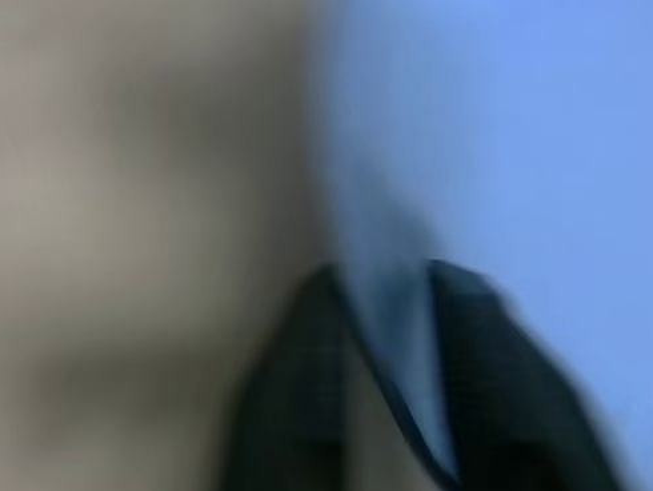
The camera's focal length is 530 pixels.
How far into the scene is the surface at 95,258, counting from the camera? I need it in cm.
9.3 cm

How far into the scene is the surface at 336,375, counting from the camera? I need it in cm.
7.1 cm

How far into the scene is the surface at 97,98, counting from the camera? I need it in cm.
9.9 cm

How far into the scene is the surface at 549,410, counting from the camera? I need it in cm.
6.6 cm

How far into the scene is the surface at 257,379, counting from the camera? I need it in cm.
7.0 cm

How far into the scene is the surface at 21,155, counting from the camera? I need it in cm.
9.4 cm

